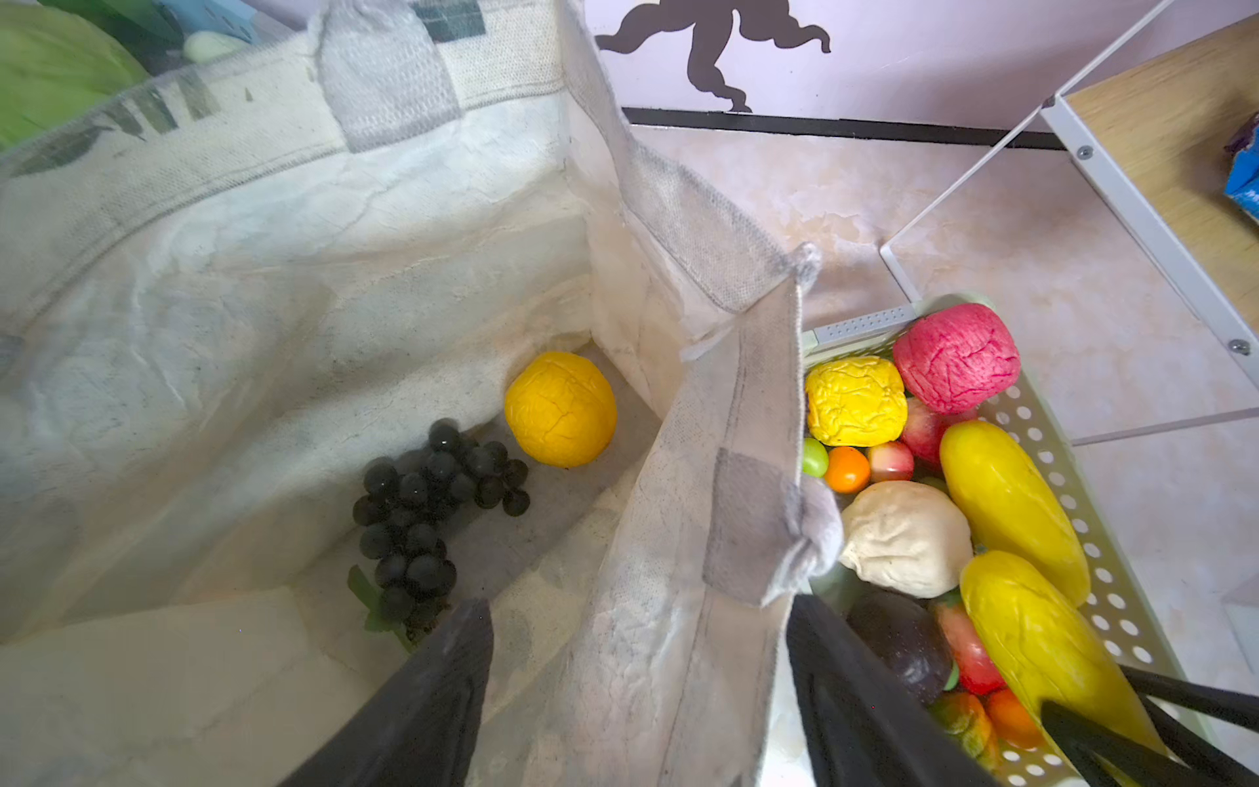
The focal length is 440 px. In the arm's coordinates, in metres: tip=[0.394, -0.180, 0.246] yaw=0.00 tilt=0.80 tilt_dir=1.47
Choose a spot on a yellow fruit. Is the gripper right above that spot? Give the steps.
Yellow fruit: pixel (561, 403)
Where the gripper would land: (615, 596)
Error right in the image ~ -0.027 m
Error up in the image ~ 0.092 m
Image right, in the arm's axes = (cos(yaw), sin(yaw)) = (cos(0.00), sin(0.00)) = (1.000, 0.000)
Image up, in the arm's axes = (-sin(yaw), cos(yaw)) = (0.000, 1.000)
Move = error right * image right + error up * image up = -0.027 * (1.000, 0.000) + 0.092 * (0.000, 1.000) = (-0.027, 0.092) m
Goal = tip + move = (0.394, -0.180) + (-0.027, 0.092) = (0.367, -0.088) m
Distance to move = sqrt((-0.027)**2 + 0.092**2) = 0.096 m
Lined up (within 0.02 m)? 0.096 >= 0.02, so no
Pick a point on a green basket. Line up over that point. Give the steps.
Green basket: pixel (1117, 608)
Where the gripper would land: (615, 596)
Error right in the image ~ 0.333 m
Error up in the image ~ -0.027 m
Image right, in the arm's axes = (cos(yaw), sin(yaw)) = (cos(0.00), sin(0.00)) = (1.000, 0.000)
Image up, in the arm's axes = (-sin(yaw), cos(yaw)) = (0.000, 1.000)
Move = error right * image right + error up * image up = 0.333 * (1.000, 0.000) + (-0.027) * (0.000, 1.000) = (0.333, -0.027) m
Goal = tip + move = (0.394, -0.180) + (0.333, -0.027) = (0.727, -0.207) m
Distance to move = sqrt(0.333**2 + (-0.027)**2) = 0.334 m
Lined up before moving (within 0.02 m)? 0.334 >= 0.02, so no
